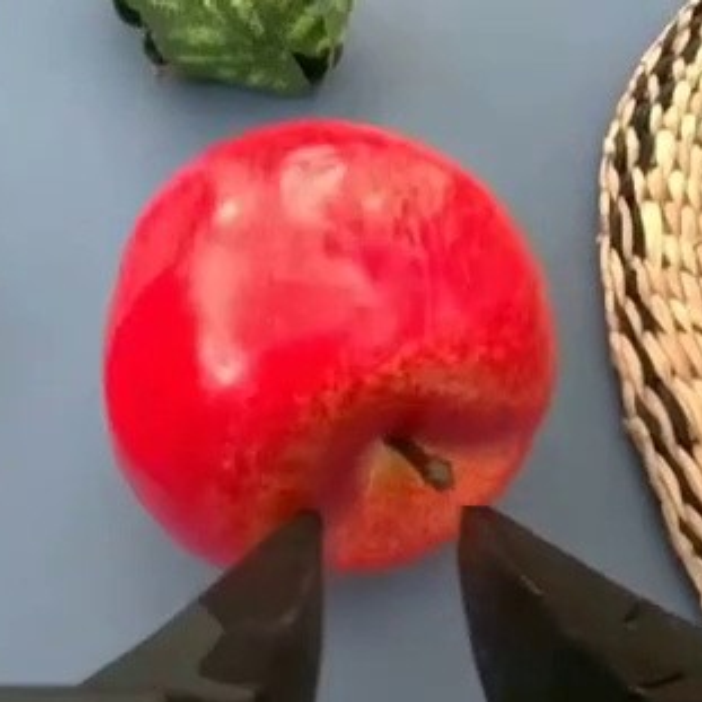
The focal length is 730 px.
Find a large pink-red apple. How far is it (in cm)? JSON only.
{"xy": [332, 330], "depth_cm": 10.1}
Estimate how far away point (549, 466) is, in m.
0.166
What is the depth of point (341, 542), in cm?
11.9
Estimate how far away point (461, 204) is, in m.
0.111
